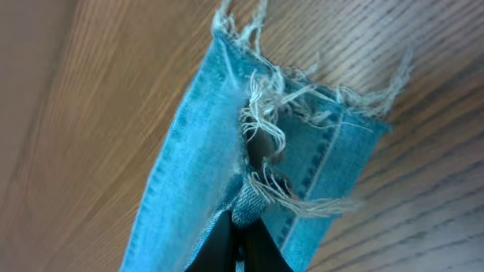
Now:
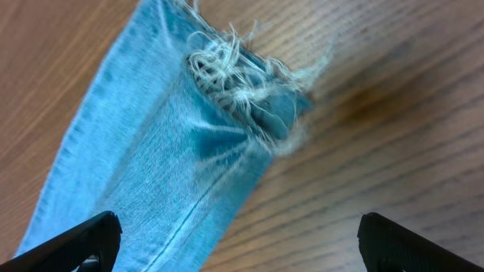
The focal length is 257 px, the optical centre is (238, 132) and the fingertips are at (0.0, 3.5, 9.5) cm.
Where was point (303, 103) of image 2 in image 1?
[383, 128]
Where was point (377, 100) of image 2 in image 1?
[467, 111]
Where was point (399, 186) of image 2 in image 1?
out of view
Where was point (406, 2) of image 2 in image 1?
out of view
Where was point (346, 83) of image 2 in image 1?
[427, 98]
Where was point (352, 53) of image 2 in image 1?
[430, 66]
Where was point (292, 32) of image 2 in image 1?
[358, 56]
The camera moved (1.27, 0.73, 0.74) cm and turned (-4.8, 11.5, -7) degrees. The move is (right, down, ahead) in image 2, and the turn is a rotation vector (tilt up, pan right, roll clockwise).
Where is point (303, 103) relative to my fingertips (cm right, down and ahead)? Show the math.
Same point in image 1: (383, 128)
Lens distortion: small
With the camera's turn undone = (383, 128) rotated by (4.8, -11.5, 7) degrees = (322, 121)
Shift in x = 322 - 303 = 19 px
Pixels from centre = 322 - 238 = 84 px
Depth = (focal length · move right - pixels from centre · move ahead) / shift = (257 · 1.27 - 84 · 0.74) / 19 = (326.39 - 62.16) / 19 = 264.23 / 19 = 13.9 cm
Right of the camera = (x - centre x) · depth / focal length = (303 - 238) · 13.9 / 257 = 3.5 cm
Down from the camera = (y - centre y) · depth / focal length = (103 - 132) · 13.9 / 257 = -1.6 cm
From the fingertips = (right, down, depth) - fingertips = (3.5, -1.6, 13.9) - (0.0, 3.5, 9.5) = (3.5, -5.1, 4.4) cm
Between the fingers? no
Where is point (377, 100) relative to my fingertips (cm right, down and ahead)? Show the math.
Same point in image 1: (467, 111)
Lens distortion: small, but there's too little parallax to triangulate reliably
Estimated depth ≈ 12.8 cm
Right of the camera = (x - centre x) · depth / focal length = (377 - 238) · 12.8 / 257 = 6.9 cm
Down from the camera = (y - centre y) · depth / focal length = (100 - 132) · 12.8 / 257 = -1.6 cm
From the fingertips = (right, down, depth) - fingertips = (6.9, -1.6, 12.8) - (0.0, 3.5, 9.5) = (6.9, -5.1, 3.3) cm
Between the fingers? no
